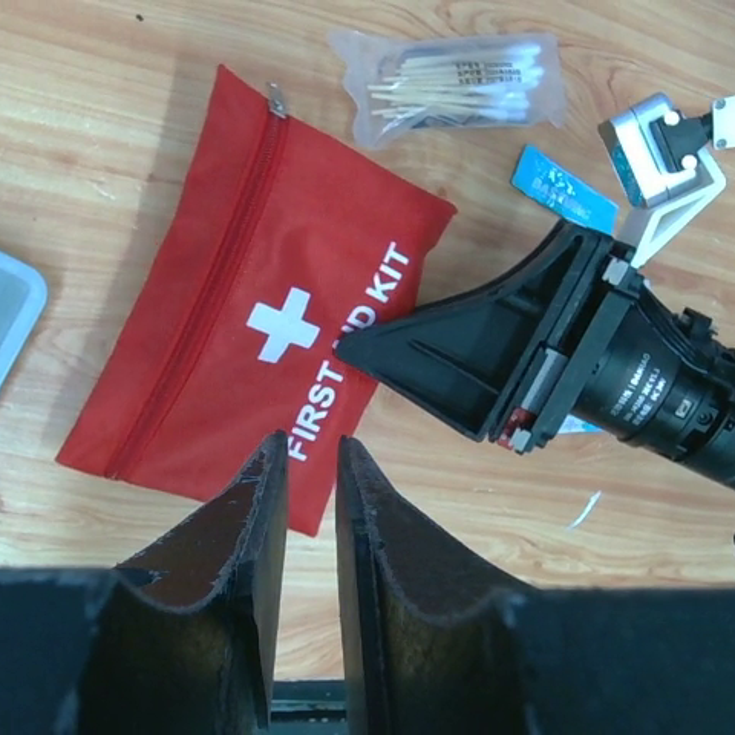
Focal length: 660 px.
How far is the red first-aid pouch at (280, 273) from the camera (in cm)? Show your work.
True size ≈ 17.6 cm
Endpoints: (188, 496), (336, 141)
Apparent size = √((336 − 188)² + (496 − 141)²) = 385 px
Depth = focal length × true size / apparent size = 660 × 17.6 / 385 = 30.2 cm
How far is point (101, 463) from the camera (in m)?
0.299
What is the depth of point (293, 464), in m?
0.316
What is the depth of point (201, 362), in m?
0.291
